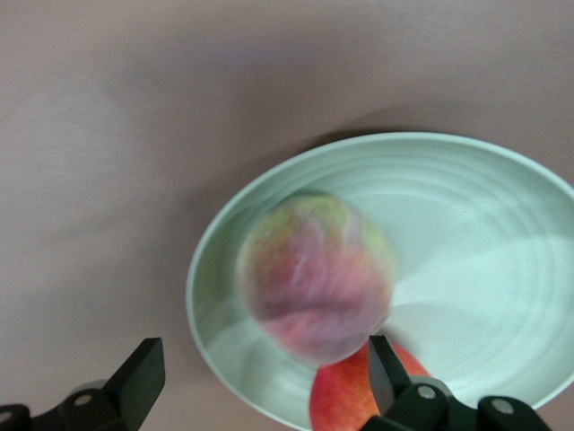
Question: Which of the two, the point at 559,360 or the point at 248,78, is further from the camera?
Answer: point at 559,360

Question: Not the pixel distance, the real one: how far is the point at 351,319 from the point at 121,200 (inches)?
Answer: 6

Question: What's the distance from my viewpoint to the point at 351,319 (inches)?
Answer: 6

Question: Is the point at 543,207 or is the point at 121,200 the farther one from the camera?
Answer: point at 121,200

Question: Depth of the point at 246,305 from the viewer (inches)?
Answer: 7

Question: what depth is the point at 13,74 at
Report lengths in inches.
Answer: 7

